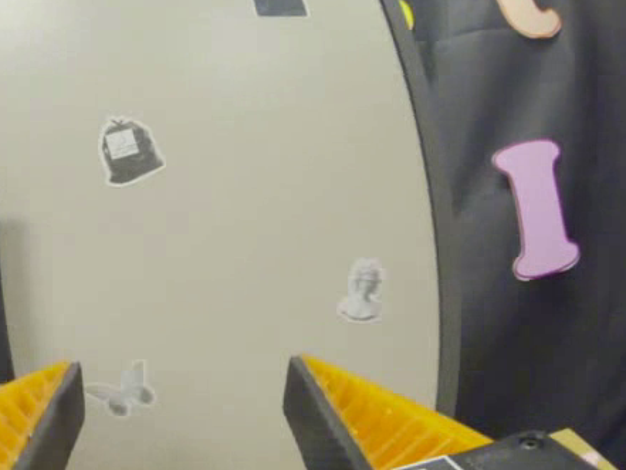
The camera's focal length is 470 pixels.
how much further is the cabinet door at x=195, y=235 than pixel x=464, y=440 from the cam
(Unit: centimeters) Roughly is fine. approximately 18 cm
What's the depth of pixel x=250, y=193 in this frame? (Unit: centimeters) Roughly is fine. approximately 29 cm
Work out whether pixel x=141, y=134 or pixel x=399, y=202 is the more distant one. pixel x=399, y=202
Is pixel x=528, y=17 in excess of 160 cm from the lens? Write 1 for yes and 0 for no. 0
